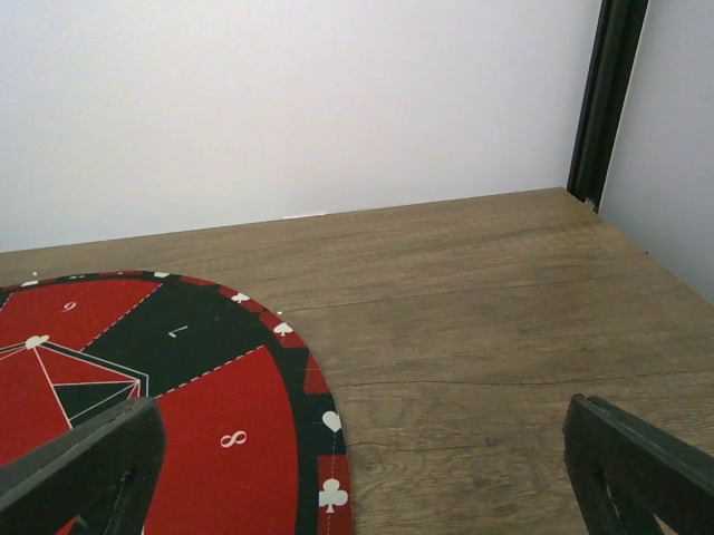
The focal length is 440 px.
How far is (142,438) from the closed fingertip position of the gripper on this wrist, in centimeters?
4.5

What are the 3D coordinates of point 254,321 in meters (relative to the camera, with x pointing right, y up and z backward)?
(-0.074, -0.040, -0.321)

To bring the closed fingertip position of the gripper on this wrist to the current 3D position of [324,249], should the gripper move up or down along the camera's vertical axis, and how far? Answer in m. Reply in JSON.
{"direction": "up", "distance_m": 0.052}

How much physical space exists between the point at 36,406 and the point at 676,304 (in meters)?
0.42

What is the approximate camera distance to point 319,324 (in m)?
0.31

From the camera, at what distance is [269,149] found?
458mm

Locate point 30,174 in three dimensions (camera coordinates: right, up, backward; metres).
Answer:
(-0.337, 0.097, -0.447)

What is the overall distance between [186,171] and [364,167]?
190 millimetres

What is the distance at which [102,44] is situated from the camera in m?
0.39

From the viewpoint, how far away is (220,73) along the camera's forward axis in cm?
41.3

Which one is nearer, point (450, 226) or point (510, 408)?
point (510, 408)

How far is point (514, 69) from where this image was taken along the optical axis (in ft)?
1.43

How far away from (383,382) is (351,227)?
21.1 centimetres

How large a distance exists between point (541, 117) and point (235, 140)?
32.7 cm

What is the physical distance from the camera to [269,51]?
1.338ft

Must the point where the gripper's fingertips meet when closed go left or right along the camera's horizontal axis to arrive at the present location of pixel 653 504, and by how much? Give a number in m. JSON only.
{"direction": "right", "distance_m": 0.045}

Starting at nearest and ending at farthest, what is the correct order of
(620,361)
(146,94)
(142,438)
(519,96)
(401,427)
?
(142,438), (401,427), (620,361), (146,94), (519,96)

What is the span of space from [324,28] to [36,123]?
0.968 ft

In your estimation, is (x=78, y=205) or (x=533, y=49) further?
(x=78, y=205)

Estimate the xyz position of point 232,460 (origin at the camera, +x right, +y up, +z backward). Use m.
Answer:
(-0.063, -0.100, -0.223)

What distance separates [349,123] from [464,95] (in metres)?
0.12

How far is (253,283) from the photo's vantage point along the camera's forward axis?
0.37m

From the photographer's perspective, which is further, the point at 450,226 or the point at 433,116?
the point at 433,116

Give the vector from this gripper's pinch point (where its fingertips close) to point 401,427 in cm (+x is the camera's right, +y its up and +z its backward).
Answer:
(2.3, -5.2, -13.8)

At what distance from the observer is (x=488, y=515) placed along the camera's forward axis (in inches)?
7.46

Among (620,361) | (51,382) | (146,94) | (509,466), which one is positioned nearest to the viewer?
(509,466)

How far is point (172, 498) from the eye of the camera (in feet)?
0.68
